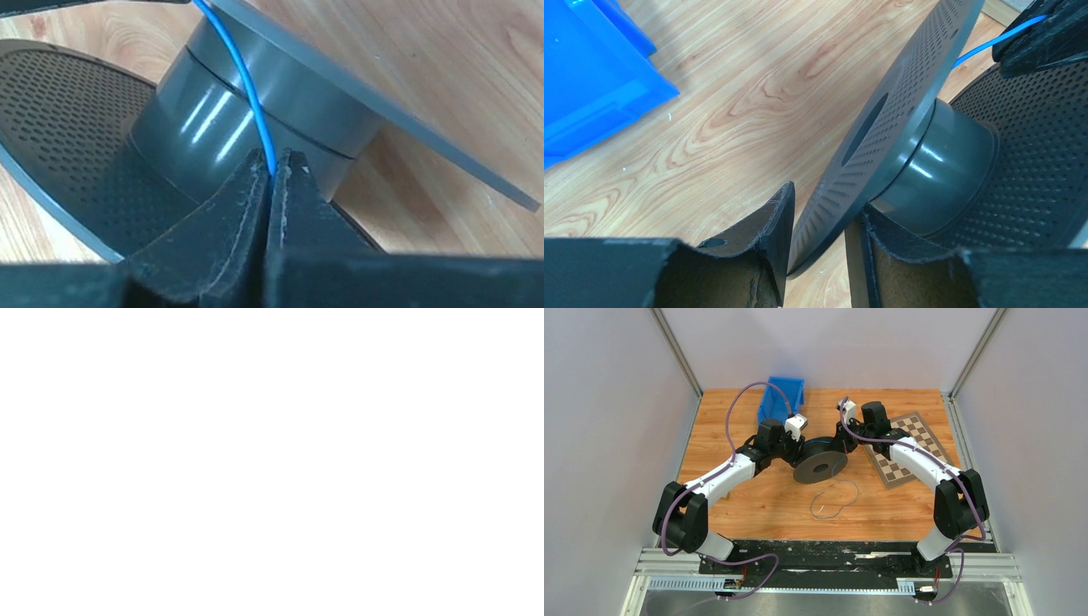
Operator: Compute the depth of pixel x=471, y=4 in camera coordinates. Roughly is fine. Say it as you would aloud.
Robot: Two hundred eighty-nine millimetres
Operator: Find the distance between pixel x=187, y=24 and the camera. Roughly is fine. Say it as you would aloud.
Robot: Three hundred fifty-eight millimetres
Operator: Who is nearer to the camera, pixel x=58, y=136 or pixel x=515, y=84?
Robot: Pixel x=58, y=136
Operator: How much further away from here is pixel x=144, y=57 than pixel x=515, y=95? Roughly is fine. Say it as you would aloud.
Robot: Ninety-two millimetres
Operator: Does the gap between the lens and pixel x=533, y=76 exceed 600 millimetres?
Robot: No
Operator: What is the distance between pixel x=187, y=24 and pixel x=533, y=76, measured point to point? Roughly is fine. Say it as you would aloud.
Robot: Two hundred eight millimetres
Operator: Pixel x=58, y=136 is how far from pixel x=471, y=4? Roughly is fine. Say it as you would aloud.
Robot: Two hundred sixteen millimetres
